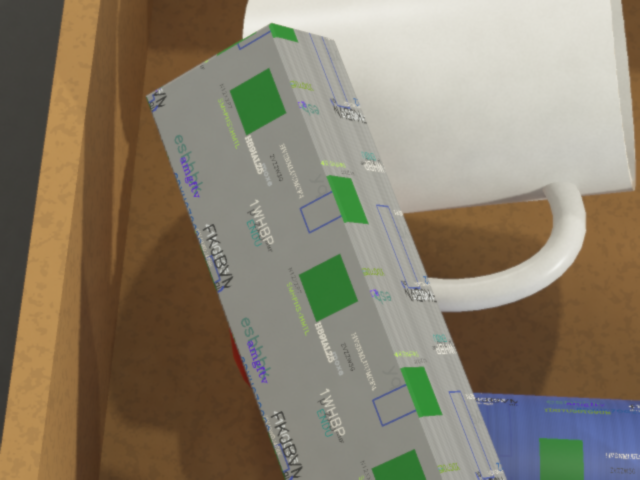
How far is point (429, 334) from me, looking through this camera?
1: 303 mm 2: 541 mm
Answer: 2: 541 mm
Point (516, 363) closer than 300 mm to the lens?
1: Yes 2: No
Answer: 2: No
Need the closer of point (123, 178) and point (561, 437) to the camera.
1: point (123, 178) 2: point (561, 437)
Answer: 2: point (561, 437)
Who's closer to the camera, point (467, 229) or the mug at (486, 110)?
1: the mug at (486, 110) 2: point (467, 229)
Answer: 1: the mug at (486, 110)
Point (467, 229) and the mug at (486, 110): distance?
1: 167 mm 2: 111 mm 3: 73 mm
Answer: 2: 111 mm
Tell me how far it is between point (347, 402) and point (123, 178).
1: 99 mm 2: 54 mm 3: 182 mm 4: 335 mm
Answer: 3: 182 mm
